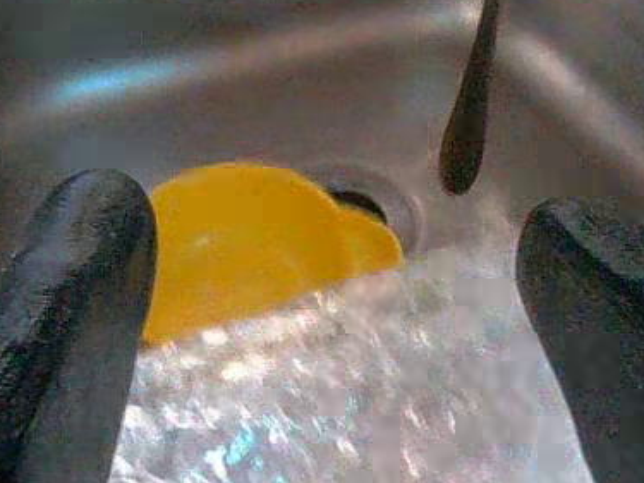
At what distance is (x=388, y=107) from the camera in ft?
1.500

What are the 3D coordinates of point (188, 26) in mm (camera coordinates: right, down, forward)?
(-83, -133, 419)

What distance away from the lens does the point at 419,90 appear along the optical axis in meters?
0.468

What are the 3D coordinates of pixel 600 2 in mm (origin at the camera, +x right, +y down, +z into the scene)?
(177, -152, 437)

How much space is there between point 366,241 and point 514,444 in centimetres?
20.9

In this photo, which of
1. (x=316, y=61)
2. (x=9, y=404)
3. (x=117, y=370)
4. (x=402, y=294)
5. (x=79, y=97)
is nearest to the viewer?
(x=9, y=404)

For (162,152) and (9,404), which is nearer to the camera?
(9,404)

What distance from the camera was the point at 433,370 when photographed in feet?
0.415

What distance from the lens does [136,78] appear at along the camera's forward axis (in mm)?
418

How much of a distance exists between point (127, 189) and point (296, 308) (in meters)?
0.047

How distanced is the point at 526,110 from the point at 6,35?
1.073 feet

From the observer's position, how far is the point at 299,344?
126 mm

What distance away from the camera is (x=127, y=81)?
0.415 metres

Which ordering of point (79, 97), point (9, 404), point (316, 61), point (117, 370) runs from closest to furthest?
1. point (9, 404)
2. point (117, 370)
3. point (79, 97)
4. point (316, 61)

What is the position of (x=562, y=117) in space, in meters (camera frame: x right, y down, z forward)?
(0.161, -0.083, 0.465)

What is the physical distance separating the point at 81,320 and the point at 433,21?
1.541 feet

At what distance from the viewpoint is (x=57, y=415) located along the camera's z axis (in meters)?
0.063

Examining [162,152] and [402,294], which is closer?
[402,294]

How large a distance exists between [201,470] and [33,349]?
0.183 feet

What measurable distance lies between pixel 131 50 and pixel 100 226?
35.8 cm

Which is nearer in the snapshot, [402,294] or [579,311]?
[579,311]

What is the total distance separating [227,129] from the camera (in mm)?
428

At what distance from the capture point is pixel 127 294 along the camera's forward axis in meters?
0.083
